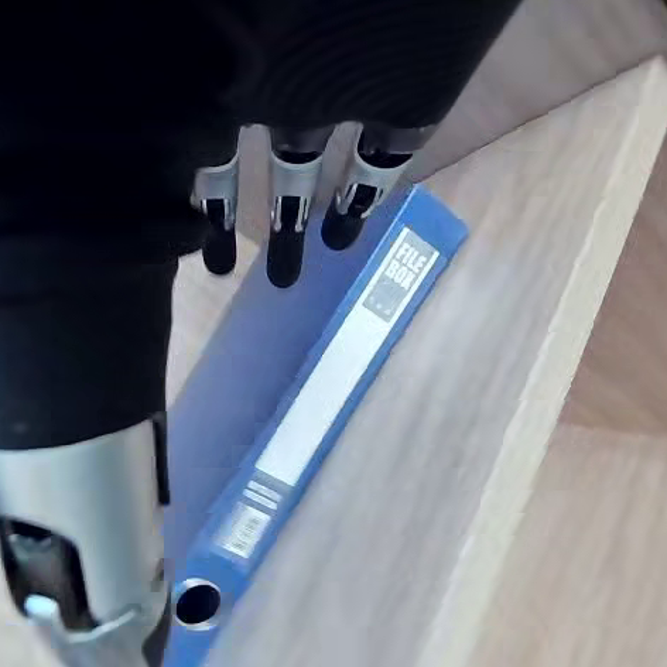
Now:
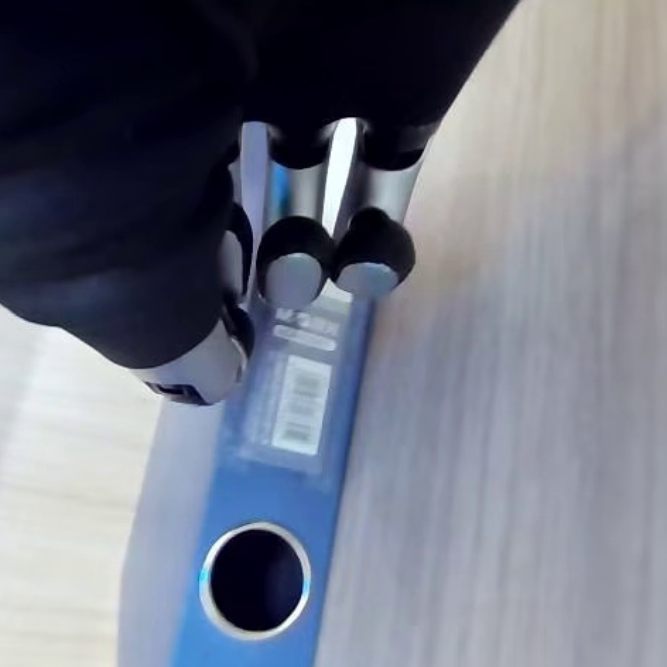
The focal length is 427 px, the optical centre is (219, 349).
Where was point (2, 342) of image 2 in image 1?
hidden
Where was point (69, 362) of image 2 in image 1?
hidden
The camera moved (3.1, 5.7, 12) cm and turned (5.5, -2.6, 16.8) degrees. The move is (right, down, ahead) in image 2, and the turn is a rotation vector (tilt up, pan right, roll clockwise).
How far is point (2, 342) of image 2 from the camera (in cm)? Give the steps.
Match in image 1: hidden, so can't triangulate
Estimated depth ≈ 30.3 cm
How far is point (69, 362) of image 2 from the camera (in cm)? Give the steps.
Match in image 1: hidden, so can't triangulate
Estimated depth ≈ 31.4 cm
